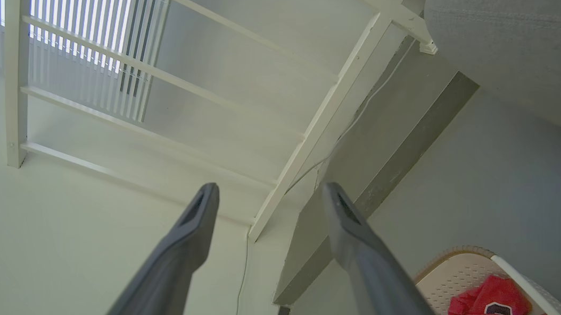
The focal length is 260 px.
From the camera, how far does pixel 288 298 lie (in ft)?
3.206

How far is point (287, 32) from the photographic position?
90.3cm

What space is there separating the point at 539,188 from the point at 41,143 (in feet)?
4.227

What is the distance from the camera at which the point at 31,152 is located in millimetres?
791

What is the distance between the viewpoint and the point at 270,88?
982 millimetres

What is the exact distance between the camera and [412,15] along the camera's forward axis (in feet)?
2.215

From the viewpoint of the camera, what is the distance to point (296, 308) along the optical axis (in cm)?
96.3

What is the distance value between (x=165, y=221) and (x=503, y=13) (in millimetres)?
967

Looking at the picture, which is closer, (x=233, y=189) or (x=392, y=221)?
(x=392, y=221)

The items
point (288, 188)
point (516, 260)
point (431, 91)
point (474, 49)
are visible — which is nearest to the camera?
point (474, 49)

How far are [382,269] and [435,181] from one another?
665 mm

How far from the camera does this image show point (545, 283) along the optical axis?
381 mm

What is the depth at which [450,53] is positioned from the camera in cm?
38.9

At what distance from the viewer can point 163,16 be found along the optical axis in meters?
0.747

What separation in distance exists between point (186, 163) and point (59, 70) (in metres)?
0.562

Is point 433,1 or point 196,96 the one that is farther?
point 196,96

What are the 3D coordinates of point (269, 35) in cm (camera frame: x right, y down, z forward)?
(-3.9, -41.5, 90.3)

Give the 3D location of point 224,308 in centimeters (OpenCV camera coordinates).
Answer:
(-20.2, 55.7, 91.3)

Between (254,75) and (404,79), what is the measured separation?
49.0cm

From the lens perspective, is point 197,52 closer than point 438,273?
No

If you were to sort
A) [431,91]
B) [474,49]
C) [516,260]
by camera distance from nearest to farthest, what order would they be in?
1. [474,49]
2. [516,260]
3. [431,91]

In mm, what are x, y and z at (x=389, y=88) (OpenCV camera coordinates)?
(336, -212, 833)

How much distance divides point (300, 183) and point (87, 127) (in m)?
0.834
